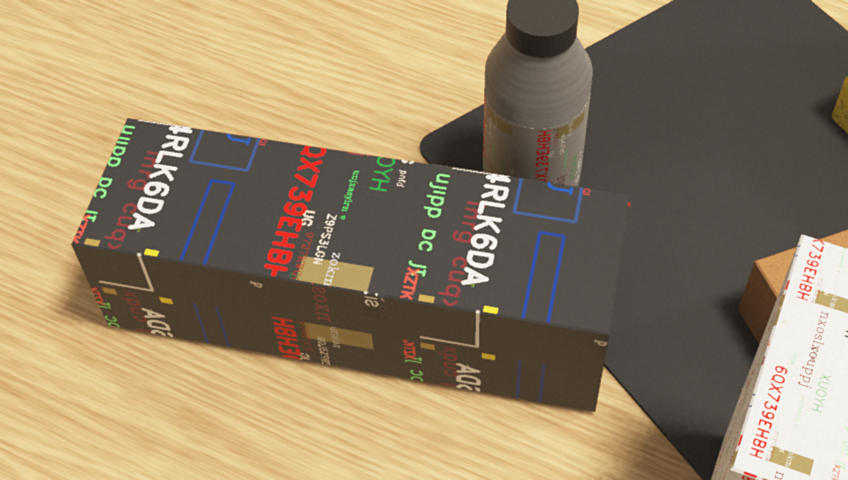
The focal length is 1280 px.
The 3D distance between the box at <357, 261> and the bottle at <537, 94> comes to 10.4 centimeters.
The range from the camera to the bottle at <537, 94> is 54.0 centimeters.
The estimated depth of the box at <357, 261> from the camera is 52.2 centimeters.
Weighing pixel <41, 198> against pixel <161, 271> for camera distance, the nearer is pixel <161, 271>.
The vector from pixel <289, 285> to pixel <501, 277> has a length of 8.6 centimeters.
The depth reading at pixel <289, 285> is 52.1 centimeters.
